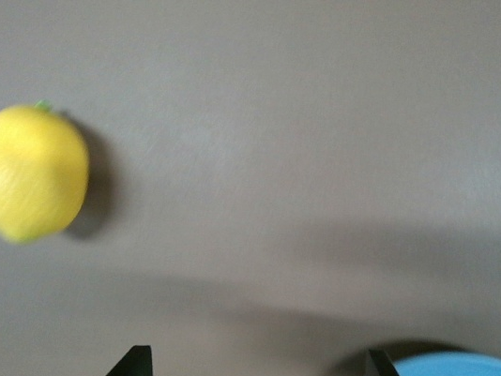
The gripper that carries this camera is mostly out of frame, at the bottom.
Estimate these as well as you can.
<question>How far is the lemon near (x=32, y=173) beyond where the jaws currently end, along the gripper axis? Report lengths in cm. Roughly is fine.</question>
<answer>4</answer>
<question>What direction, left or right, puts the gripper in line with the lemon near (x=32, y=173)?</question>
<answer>left</answer>
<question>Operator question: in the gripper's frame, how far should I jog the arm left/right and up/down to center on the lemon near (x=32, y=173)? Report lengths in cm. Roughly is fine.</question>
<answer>left 13 and up 9</answer>
